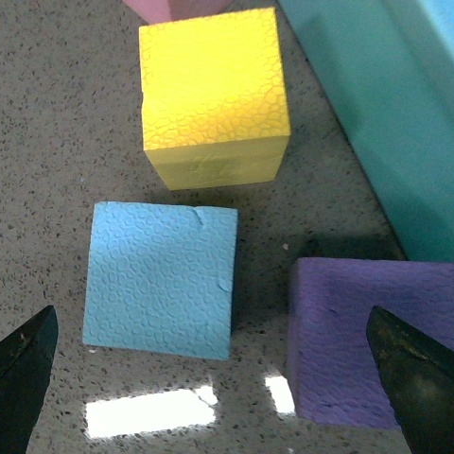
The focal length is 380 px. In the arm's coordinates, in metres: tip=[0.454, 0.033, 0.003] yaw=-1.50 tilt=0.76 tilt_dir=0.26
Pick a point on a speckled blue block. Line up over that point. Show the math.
Speckled blue block: at (162, 259)
Where the gripper would land: (213, 316)
Error right in the picture ≈ -0.020 m
Error up in the picture ≈ 0.020 m
Picture right, in the arm's axes = (cos(yaw), sin(yaw)) = (cos(-1.50), sin(-1.50)) = (0.071, -0.997)
Picture up, in the arm's axes = (-sin(yaw), cos(yaw)) = (0.997, 0.071)
Move = error right × picture right + error up × picture up = -0.020 × (0.071, -0.997) + 0.020 × (0.997, 0.071) = (0.019, 0.021) m
Target = tip + move = (0.454, 0.033) + (0.019, 0.021) = (0.473, 0.054) m
Distance to move = √(0.019² + 0.021²) = 0.028 m
Lined up already (within 0.02 m)? 0.028 ≥ 0.02, so no
